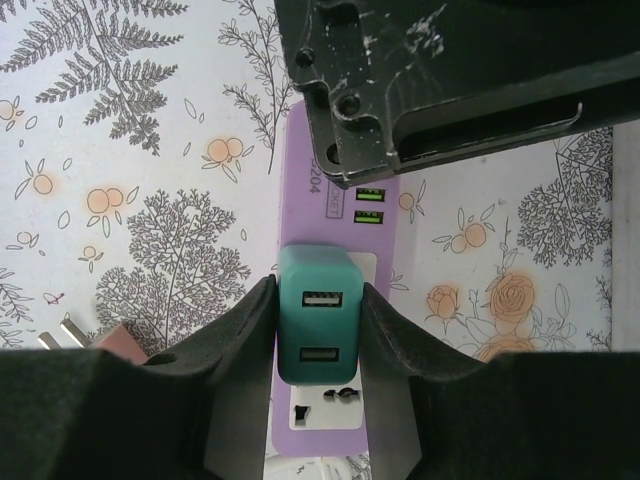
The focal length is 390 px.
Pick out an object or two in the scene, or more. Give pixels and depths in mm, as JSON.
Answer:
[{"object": "teal plug", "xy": [315, 330], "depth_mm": 122}]

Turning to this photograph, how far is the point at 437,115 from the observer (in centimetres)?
6.3

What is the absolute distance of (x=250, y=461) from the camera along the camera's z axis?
9.2cm

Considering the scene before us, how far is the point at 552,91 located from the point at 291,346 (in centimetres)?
9.5

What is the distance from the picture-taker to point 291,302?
12.0 centimetres

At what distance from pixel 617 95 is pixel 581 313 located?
191 millimetres

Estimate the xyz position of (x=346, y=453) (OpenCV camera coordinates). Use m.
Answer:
(0.011, 0.099, 0.180)

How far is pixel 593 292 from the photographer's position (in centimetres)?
22.0

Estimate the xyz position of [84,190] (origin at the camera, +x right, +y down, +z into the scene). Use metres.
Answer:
(-0.109, -0.022, 0.179)

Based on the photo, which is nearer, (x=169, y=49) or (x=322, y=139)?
(x=322, y=139)

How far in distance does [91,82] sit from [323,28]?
0.485 ft

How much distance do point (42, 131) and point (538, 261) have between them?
0.25m

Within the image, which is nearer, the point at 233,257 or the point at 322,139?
the point at 322,139

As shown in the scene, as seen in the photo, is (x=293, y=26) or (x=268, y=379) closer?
(x=293, y=26)

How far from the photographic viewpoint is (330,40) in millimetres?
69

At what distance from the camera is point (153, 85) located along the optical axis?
0.574 ft

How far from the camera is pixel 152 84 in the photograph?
0.573 feet

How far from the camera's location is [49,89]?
0.17 m
